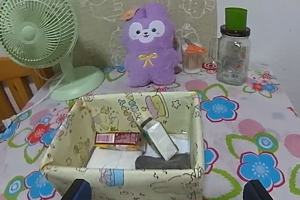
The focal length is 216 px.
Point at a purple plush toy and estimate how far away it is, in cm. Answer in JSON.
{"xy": [149, 46], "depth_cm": 49.1}
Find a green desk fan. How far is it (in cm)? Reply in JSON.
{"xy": [39, 39], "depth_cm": 37.5}
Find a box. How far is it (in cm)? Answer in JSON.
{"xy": [134, 188], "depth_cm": 22.9}
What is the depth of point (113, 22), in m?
0.565
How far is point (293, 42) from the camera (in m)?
0.544
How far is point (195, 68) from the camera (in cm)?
56.5
